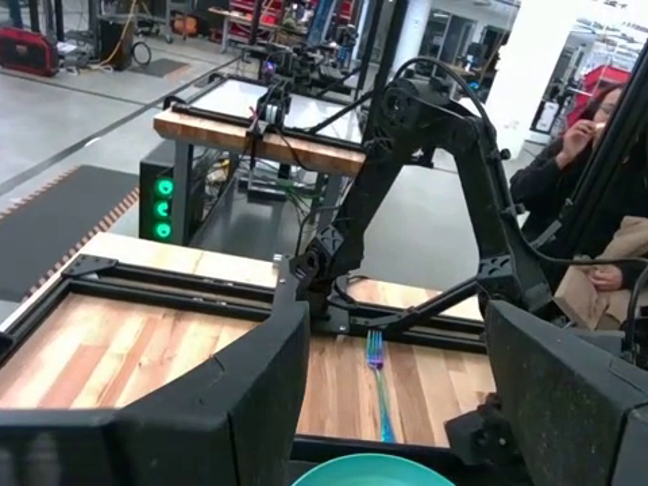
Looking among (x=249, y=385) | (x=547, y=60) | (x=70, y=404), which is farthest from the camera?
(x=547, y=60)

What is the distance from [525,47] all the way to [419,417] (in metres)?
4.828

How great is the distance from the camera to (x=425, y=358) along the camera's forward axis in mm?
714

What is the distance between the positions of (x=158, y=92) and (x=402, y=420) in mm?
5382

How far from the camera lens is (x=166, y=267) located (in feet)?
2.567

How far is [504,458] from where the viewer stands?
1.440 feet

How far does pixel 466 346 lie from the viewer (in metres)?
0.747

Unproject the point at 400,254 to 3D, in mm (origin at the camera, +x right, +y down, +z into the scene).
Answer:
(514, 77, 2890)

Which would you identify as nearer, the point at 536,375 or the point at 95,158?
the point at 536,375

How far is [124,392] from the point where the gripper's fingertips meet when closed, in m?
0.546

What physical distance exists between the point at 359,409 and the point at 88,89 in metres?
5.225

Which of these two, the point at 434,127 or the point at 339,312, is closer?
the point at 434,127

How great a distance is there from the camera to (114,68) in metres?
5.506

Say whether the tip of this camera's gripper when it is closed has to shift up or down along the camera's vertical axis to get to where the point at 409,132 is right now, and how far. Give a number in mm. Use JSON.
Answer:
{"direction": "up", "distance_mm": 148}

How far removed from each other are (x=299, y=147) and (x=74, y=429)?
5.548ft

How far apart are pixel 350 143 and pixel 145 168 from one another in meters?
1.078

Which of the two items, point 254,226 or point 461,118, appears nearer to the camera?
point 461,118

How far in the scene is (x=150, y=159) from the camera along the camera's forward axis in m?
2.231

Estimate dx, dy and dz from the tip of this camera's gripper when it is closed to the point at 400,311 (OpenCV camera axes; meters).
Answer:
(0.119, 0.103, 0.673)

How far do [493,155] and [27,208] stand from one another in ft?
9.062

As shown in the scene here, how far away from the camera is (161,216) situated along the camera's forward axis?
2.279 metres

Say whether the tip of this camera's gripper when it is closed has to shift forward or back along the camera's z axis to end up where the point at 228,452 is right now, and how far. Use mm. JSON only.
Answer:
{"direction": "back", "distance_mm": 51}

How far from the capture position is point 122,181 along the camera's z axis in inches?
120.42

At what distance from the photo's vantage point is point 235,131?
1.683 metres

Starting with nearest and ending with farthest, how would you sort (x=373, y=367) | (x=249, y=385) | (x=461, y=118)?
1. (x=249, y=385)
2. (x=461, y=118)
3. (x=373, y=367)

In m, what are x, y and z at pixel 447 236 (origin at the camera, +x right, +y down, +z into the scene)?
(0.947, -0.046, 3.273)

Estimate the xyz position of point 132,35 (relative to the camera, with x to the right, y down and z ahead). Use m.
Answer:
(-2.203, -2.407, 5.277)
